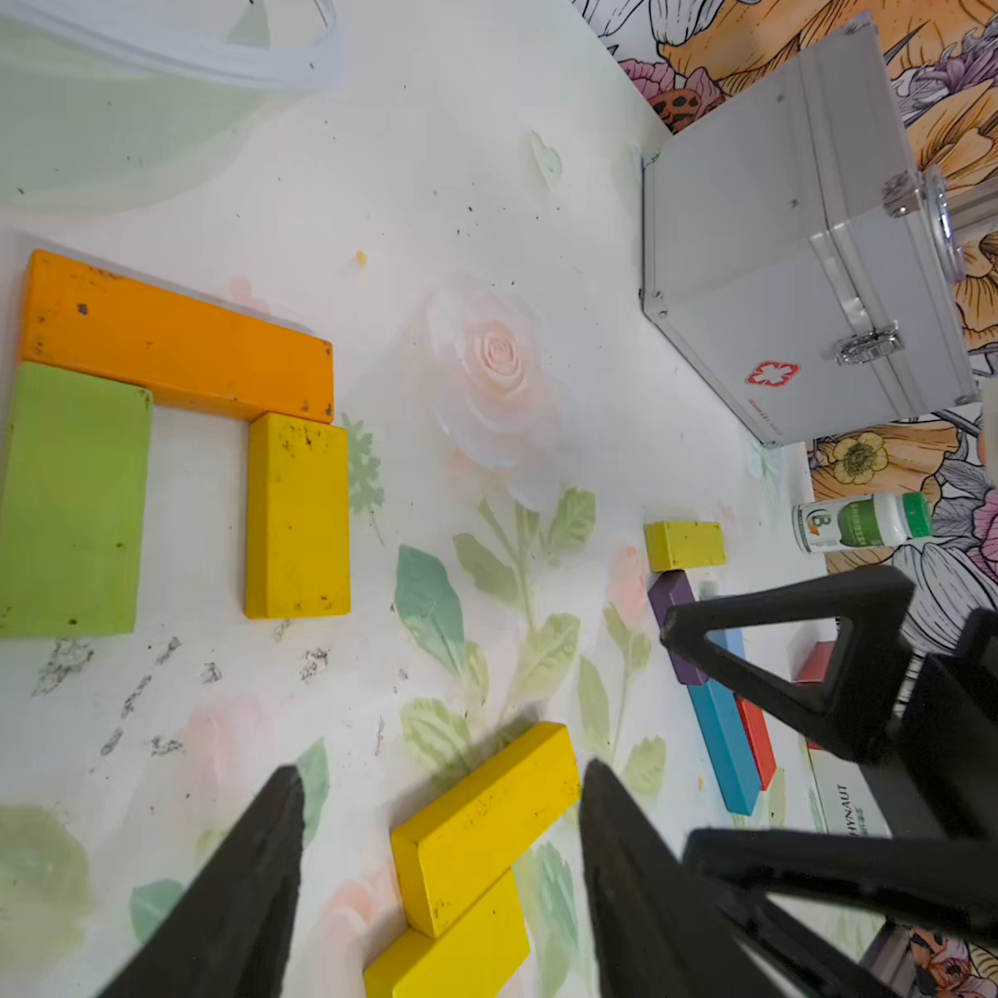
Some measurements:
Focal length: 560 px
Q1. With respect to the gripper, is the yellow block seen at (296,515) located on the left or on the right?
A1. Left.

Q2. Tell me whether the jaws would still fall short of the orange block seen at (175,346) once pushed 200 millimetres along their axis.
A2. No.

Q3. how far from the green block seen at (63,501) are the gripper tips right now
No need to be exact.
A3. About 110 millimetres.

Q4. How much lateral travel brings the tool tip in line with the orange block seen at (175,346)? No need to be exact.
A4. Left by 77 millimetres.

Q5. In the wrist-mounted camera's frame, is an up or a down shift needed to point at the orange block seen at (175,346)?
A5. Up.

